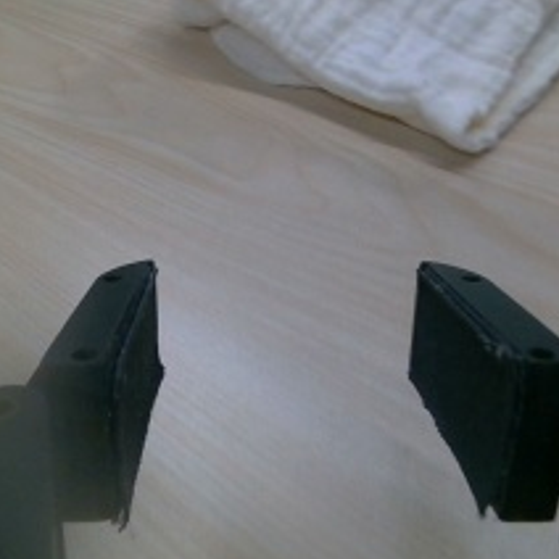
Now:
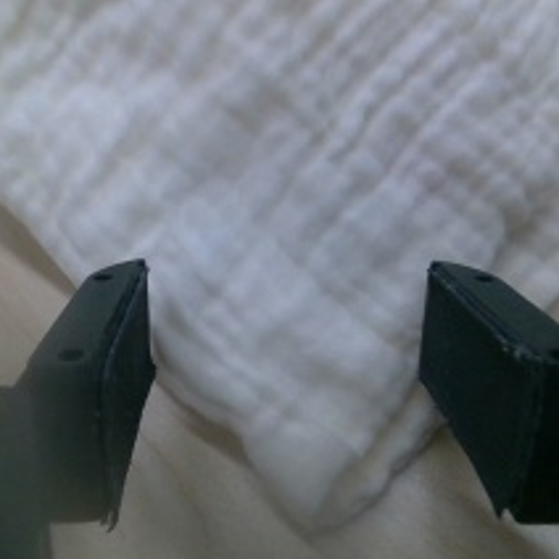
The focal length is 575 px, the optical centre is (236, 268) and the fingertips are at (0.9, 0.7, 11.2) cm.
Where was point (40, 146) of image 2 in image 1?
out of view
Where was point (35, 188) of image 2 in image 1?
[277, 18]
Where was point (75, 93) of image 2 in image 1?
out of view
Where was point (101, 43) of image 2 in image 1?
out of view
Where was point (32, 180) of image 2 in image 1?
[275, 14]
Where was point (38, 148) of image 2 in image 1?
out of view
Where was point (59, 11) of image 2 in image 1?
out of view
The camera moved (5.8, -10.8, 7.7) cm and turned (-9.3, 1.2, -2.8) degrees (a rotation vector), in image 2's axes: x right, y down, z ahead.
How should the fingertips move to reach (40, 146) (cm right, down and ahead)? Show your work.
Same point in image 1: out of view, so can't triangulate
Depth by eye: about 11.7 cm
Right of the camera = (x - centre x) * depth / focal length = (40 - 236) * 11.7 / 575 = -4.0 cm
Down from the camera = (y - centre y) * depth / focal length = (146 - 268) * 11.7 / 575 = -2.5 cm
From the fingertips = (right, down, depth) - fingertips = (-4.0, -2.5, 11.7) - (0.9, 0.7, 11.2) = (-4.9, -3.2, 0.5) cm
If I closed now, would that point be between the fingertips? no
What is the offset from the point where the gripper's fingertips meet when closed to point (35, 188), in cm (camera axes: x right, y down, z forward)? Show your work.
Same point in image 1: (277, 18)
Lens distortion: small
Without the rotation = (277, 18) rotated by (9.3, -1.2, 2.8) degrees = (284, -100)
Shift in y = -100 - 188 = -288 px
Pixels from centre = -100 - 268 = -368 px
Depth = (focal length * move down - pixels from centre * move ahead) / shift = (575 * (-10.8) - (-368) * 7.7) / (-288) = (-6210 - (-2833.6)) / (-288) = -3376.4 / (-288) = 11.7 cm
Right of the camera = (x - centre x) * depth / focal length = (35 - 236) * 11.7 / 575 = -4.1 cm
Down from the camera = (y - centre y) * depth / focal length = (188 - 268) * 11.7 / 575 = -1.6 cm
From the fingertips = (right, down, depth) - fingertips = (-4.1, -1.6, 11.7) - (0.9, 0.7, 11.2) = (-5.0, -2.3, 0.5) cm
If I closed now, would that point be between the fingertips? no
